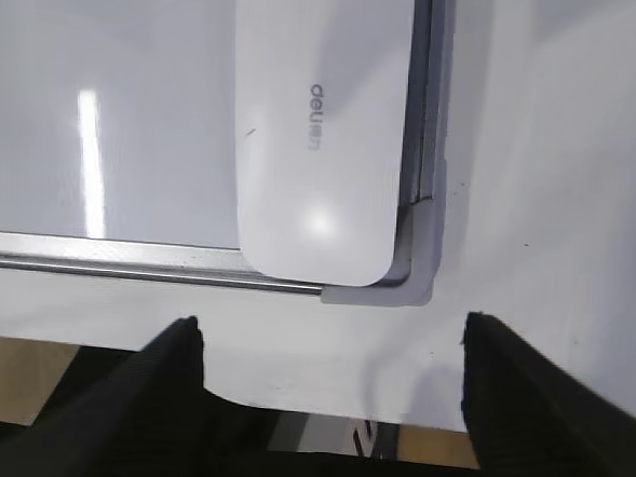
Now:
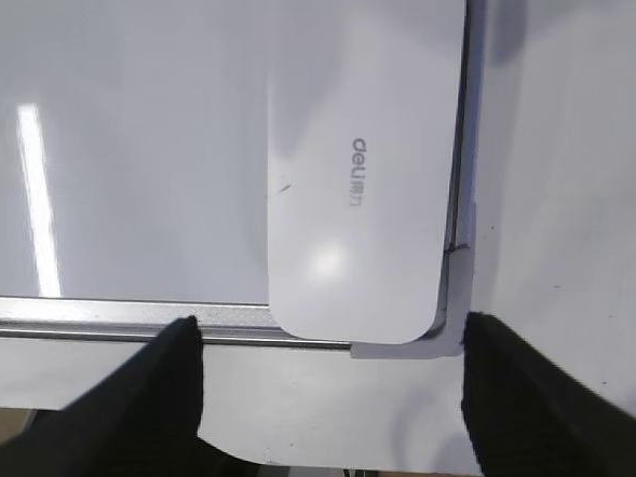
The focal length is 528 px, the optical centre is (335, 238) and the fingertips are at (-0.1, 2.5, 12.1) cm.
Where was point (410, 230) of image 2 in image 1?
[366, 173]
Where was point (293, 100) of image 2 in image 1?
[255, 48]
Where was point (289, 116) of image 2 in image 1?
[253, 63]
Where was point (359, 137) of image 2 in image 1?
[316, 83]
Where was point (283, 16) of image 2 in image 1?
out of view
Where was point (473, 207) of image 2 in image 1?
[442, 163]
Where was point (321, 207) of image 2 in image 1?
[282, 151]
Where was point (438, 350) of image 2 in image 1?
[403, 298]
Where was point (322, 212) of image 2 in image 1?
[283, 155]
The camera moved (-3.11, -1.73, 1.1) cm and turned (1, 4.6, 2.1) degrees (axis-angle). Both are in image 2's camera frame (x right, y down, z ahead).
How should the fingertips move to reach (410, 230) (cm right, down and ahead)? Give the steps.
Match in image 1: (366, 173)
Lens distortion: small
With the camera's turn undone = (366, 173) rotated by (-1, -4.6, -2.1) degrees = (321, 182)
Disparity in x = 321 - 410 = -89 px
Pixels from centre = 321 - 335 = -14 px
Depth = (focal length * move right - pixels from centre * move ahead) / disparity = (528 * (-3.11) - (-14) * 1.1) / (-89) = (-1642.08 - (-15.4)) / (-89) = -1626.68 / (-89) = 18.3 cm
Right of the camera = (x - centre x) * depth / focal length = (410 - 335) * 18.3 / 528 = 2.6 cm
Down from the camera = (y - centre y) * depth / focal length = (230 - 238) * 18.3 / 528 = -0.3 cm
From the fingertips = (right, down, depth) - fingertips = (2.6, -0.3, 18.3) - (-0.1, 2.5, 12.1) = (2.7, -2.8, 6.2) cm
Between the fingers? no
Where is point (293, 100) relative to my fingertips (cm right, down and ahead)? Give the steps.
Match in image 1: (255, 48)
Lens distortion: small
With the camera's turn undone = (255, 48) rotated by (-1, -4.6, -2.1) degrees = (205, 59)
Disparity in x = 205 - 293 = -88 px
Pixels from centre = 205 - 335 = -130 px
Depth = (focal length * move right - pixels from centre * move ahead) / disparity = (528 * (-3.11) - (-130) * 1.1) / (-88) = (-1642.08 - (-143)) / (-88) = -1499.08 / (-88) = 17.0 cm
Right of the camera = (x - centre x) * depth / focal length = (293 - 335) * 17.0 / 528 = -1.4 cm
Down from the camera = (y - centre y) * depth / focal length = (100 - 238) * 17.0 / 528 = -4.4 cm
From the fingertips = (right, down, depth) - fingertips = (-1.4, -4.4, 17.0) - (-0.1, 2.5, 12.1) = (-1.3, -6.9, 4.9) cm
Between the fingers? no
